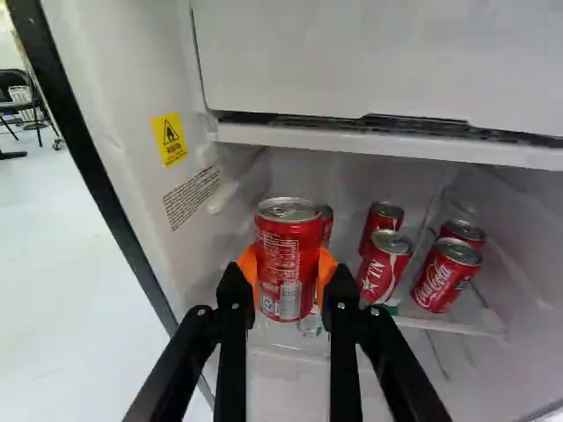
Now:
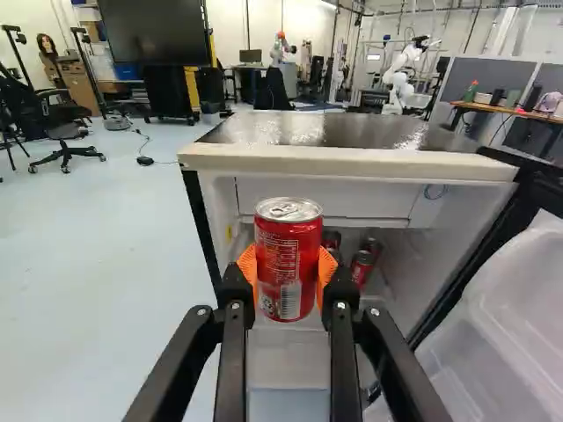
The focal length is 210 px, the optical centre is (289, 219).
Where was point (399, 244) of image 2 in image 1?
[531, 231]
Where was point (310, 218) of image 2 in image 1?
moved
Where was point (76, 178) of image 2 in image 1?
hidden
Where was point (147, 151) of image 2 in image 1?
hidden
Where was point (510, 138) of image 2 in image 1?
out of view
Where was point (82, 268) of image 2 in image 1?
[70, 244]
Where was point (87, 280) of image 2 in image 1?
[71, 257]
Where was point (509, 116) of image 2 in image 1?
out of view
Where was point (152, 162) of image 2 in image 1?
hidden
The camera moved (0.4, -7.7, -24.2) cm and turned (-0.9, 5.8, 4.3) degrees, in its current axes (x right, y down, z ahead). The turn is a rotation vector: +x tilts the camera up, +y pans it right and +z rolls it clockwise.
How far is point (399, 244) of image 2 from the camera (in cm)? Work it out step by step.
Match in image 1: (531, 231)
Lens distortion: too large to triangulate
Depth by eye ≈ 53.6 cm
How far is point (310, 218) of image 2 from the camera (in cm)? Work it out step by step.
Match in image 1: it moved, so can't triangulate
Depth by eye ≈ 15.5 cm
